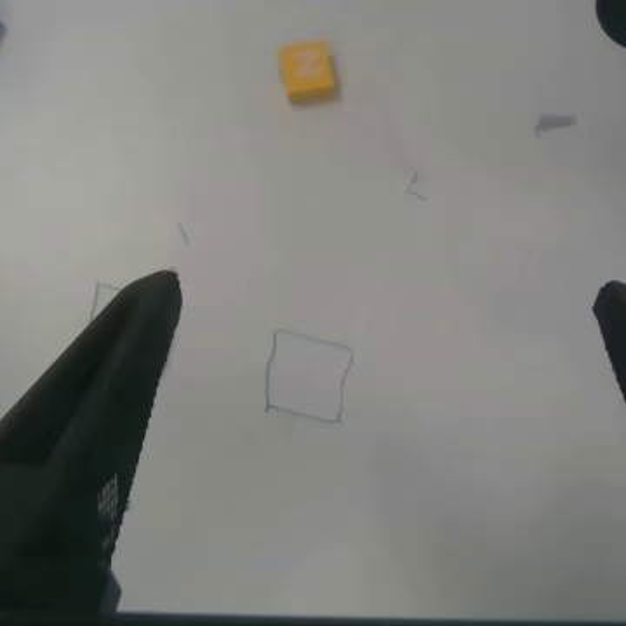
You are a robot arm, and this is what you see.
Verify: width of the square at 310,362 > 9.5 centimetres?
No
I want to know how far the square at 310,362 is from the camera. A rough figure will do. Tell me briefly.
I'd estimate 35 centimetres.
